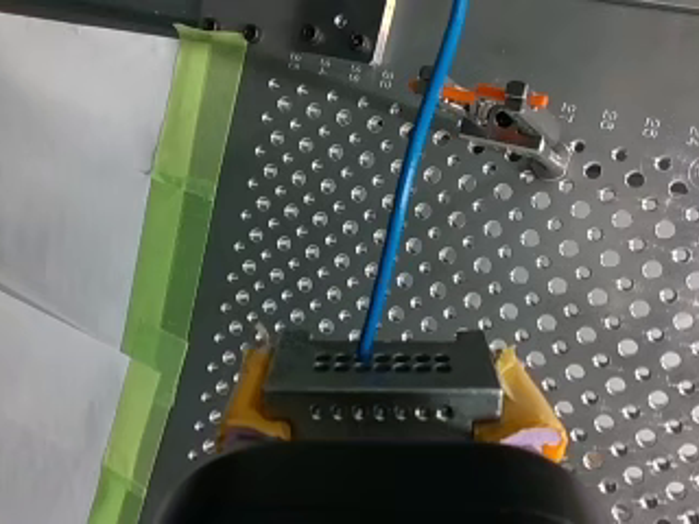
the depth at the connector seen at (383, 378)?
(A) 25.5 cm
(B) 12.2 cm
B
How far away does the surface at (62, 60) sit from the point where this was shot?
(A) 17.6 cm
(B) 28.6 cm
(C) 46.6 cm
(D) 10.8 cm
C
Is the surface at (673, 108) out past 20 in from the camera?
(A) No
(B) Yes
A
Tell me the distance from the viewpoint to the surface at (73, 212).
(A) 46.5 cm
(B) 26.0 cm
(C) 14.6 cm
A
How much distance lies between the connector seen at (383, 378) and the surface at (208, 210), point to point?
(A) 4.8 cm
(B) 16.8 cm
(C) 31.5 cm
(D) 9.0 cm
C
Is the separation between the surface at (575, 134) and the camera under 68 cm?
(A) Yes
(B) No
A
